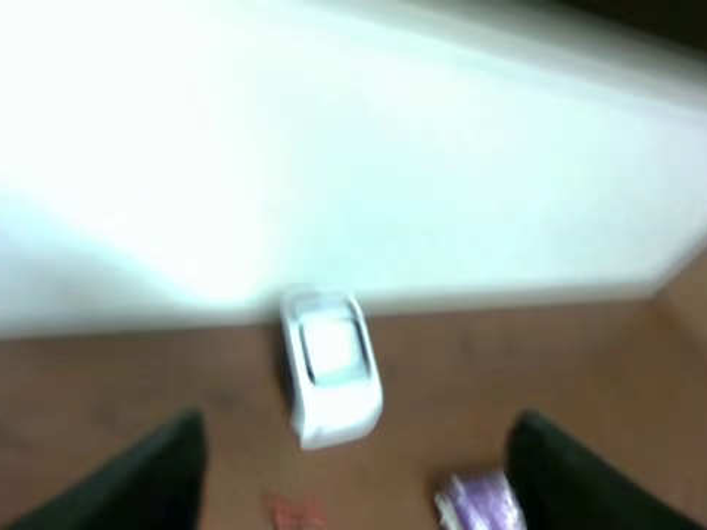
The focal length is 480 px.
ok so the point at <367, 31> and the point at <229, 184>, which one is further away from the camera in this shot Answer: point at <229, 184>
How far off is the point at <644, 287> from whoever took this picture (m)? Just the number. Answer: 0.900
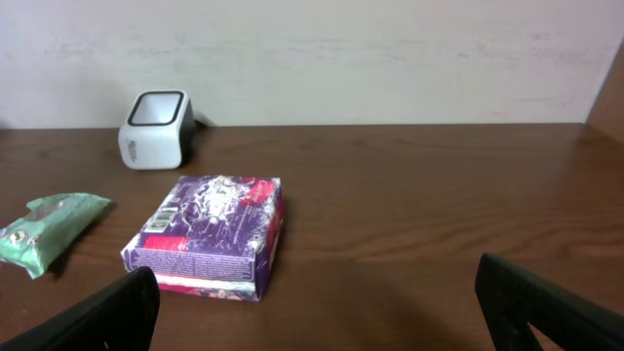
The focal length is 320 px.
ok so the point at <175, 98> and the point at <92, 266>, which one is further away from the camera in this shot Answer: point at <175, 98>
How far off is the point at <429, 325> from whoever took this picture (m)? Just the number. Answer: 0.255
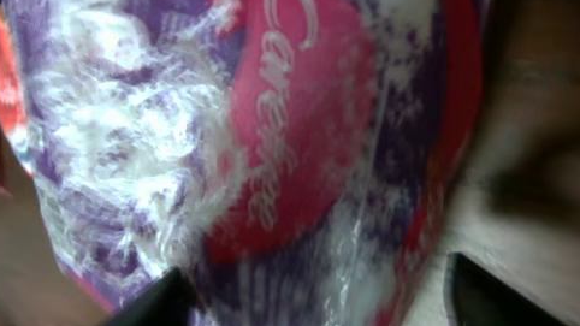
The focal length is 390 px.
ok so the point at <59, 289> and the point at <522, 130>, which one is further away from the camera in this shot Answer: point at <59, 289>
How far off is the point at <524, 229> from whoever took this picture (m)? Just the number. Answer: 0.094
